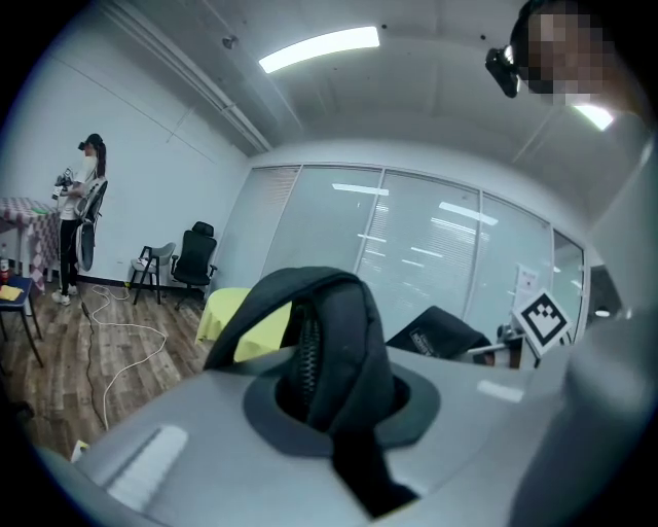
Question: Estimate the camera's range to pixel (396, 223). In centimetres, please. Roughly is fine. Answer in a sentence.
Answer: The distance between the lens and pixel (396, 223) is 149 cm.

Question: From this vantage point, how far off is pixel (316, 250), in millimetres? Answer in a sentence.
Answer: Seen from the camera, pixel (316, 250) lies at a depth of 1702 mm.

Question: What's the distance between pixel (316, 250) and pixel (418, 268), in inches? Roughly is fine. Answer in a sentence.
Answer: Pixel (418, 268) lies at a distance from pixel (316, 250) of about 42 in.

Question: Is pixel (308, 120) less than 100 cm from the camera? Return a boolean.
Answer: False

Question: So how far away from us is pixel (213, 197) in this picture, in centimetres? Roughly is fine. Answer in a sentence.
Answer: Pixel (213, 197) is at a depth of 210 cm.

